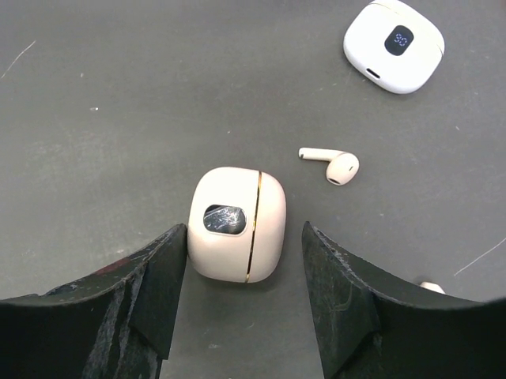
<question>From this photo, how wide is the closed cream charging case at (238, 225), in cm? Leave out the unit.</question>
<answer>4.4</answer>
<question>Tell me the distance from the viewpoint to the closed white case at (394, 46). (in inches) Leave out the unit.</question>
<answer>6.5</answer>
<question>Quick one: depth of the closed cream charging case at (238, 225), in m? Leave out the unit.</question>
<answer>0.136</answer>
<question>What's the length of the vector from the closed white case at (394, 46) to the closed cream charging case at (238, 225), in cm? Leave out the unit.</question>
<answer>12.7</answer>
